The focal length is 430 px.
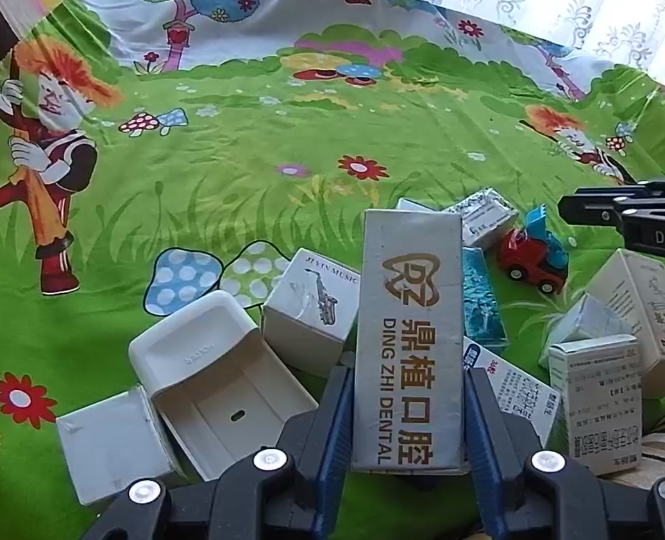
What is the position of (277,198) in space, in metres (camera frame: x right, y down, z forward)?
(-0.040, -0.050, 0.298)

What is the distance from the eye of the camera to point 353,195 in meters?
0.315

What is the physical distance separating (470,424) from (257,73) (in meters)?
0.432

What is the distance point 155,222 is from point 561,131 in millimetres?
499

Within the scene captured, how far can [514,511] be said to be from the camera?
0.215 feet

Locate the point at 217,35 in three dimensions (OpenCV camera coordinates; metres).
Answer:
(-0.156, -0.290, 0.469)

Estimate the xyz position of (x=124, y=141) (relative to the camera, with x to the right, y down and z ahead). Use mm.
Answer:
(-177, -104, 317)

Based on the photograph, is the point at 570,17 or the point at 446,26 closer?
the point at 446,26

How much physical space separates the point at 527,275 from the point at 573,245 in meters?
0.082

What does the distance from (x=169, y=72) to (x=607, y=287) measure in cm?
46.4

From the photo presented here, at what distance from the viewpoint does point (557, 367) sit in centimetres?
19.3

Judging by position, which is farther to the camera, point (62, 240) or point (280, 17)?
point (280, 17)

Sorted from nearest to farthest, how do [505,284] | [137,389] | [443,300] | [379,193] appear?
[443,300], [137,389], [505,284], [379,193]

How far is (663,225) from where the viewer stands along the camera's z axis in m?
0.132

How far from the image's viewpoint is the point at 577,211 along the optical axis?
8.59 inches

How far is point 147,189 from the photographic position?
0.931 feet

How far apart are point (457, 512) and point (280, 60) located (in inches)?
18.62

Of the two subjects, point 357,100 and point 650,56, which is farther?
point 650,56

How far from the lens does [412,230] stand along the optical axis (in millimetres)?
127

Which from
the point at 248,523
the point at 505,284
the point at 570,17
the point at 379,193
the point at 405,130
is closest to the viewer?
the point at 248,523

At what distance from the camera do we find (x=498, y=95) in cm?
51.5

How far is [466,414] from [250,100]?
363mm

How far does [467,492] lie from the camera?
0.609ft
